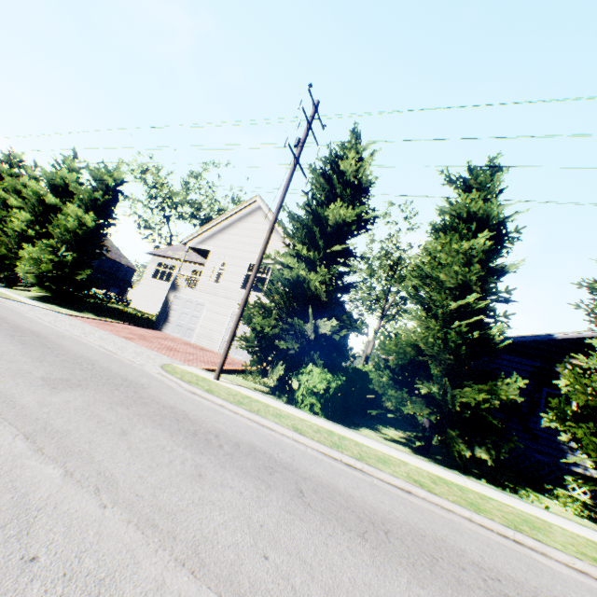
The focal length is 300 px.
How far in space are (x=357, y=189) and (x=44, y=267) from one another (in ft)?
62.6

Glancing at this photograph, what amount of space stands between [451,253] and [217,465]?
30.4 feet

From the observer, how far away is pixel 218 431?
523 cm

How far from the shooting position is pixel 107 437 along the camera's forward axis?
363 cm

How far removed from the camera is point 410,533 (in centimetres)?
374

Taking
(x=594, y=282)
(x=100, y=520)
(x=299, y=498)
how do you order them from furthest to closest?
(x=594, y=282) → (x=299, y=498) → (x=100, y=520)

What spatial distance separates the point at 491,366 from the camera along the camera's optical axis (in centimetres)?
1256

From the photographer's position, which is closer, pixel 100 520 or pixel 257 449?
pixel 100 520

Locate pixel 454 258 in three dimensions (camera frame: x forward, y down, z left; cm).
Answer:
(922, -122, -483)

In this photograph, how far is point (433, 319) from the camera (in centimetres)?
993

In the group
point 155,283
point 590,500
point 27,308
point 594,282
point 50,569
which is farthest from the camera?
point 155,283

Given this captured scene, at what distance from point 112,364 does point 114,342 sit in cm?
429

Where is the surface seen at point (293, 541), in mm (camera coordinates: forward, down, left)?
(2762, 2248, 47)

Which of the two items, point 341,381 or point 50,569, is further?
point 341,381

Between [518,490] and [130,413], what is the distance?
1079cm

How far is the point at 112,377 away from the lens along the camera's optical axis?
6453 mm

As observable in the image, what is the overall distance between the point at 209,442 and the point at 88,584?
2882 millimetres

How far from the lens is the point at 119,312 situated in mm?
21891

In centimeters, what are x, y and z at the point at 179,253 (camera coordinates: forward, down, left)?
(3167, -480, 1262)

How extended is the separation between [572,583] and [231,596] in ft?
15.4

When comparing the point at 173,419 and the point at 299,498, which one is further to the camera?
the point at 173,419

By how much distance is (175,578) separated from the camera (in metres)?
1.95

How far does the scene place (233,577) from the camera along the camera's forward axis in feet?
6.93
